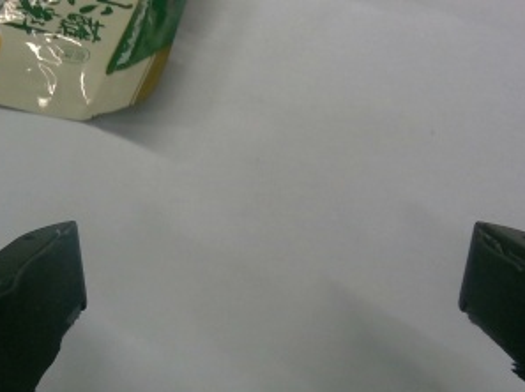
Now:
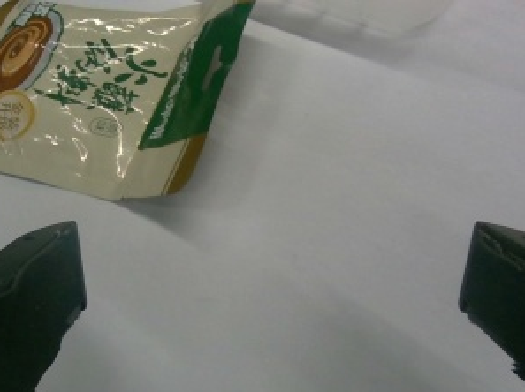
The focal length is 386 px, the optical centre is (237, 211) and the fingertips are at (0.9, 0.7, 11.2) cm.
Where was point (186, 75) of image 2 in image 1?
[150, 2]
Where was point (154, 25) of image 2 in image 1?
out of view
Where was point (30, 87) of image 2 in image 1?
out of view
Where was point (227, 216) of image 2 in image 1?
[193, 130]
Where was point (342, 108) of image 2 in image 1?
[300, 34]
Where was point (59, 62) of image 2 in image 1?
out of view
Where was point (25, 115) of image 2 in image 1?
out of view
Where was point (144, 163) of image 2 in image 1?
[111, 85]
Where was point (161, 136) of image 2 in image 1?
[128, 60]
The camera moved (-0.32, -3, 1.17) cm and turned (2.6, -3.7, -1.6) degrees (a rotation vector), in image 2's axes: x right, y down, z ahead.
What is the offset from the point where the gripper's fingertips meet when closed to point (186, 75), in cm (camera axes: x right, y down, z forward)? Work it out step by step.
In image 1: (150, 2)
Lens distortion: small
Without the rotation = (150, 2) rotated by (-2.6, 3.7, 1.6) degrees = (183, 24)
Disparity in y = 24 − 75 = -51 px
Pixels from centre = 24 − 211 = -187 px
Depth = (focal length × move down − pixels from centre × move ahead) / disparity = (386 × (-3) − (-187) × 1.17) / (-51) = (-1158 − (-218.79)) / (-51) = -939.21 / (-51) = 18.4 cm
Right of the camera = (x − centre x) × depth / focal length = (186 − 237) × 18.4 / 386 = -2.4 cm
Down from the camera = (y − centre y) × depth / focal length = (75 − 211) × 18.4 / 386 = -6.5 cm
Offset = (right, down, depth) − fingertips = (-2.4, -6.5, 18.4) − (0.9, 0.7, 11.2) = (-3.3, -7.2, 7.2) cm
Between the fingers? no
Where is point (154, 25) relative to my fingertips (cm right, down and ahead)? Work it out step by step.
In image 1: out of view, so can't triangulate
Estimated depth ≈ 21.7 cm
Right of the camera = (x − centre x) × depth / focal length = (154 − 237) × 21.7 / 386 = -4.7 cm
Down from the camera = (y − centre y) × depth / focal length = (25 − 211) × 21.7 / 386 = -10.5 cm
Offset = (right, down, depth) − fingertips = (-4.7, -10.5, 21.7) − (0.9, 0.7, 11.2) = (-5.6, -11.2, 10.5) cm
Between the fingers? no
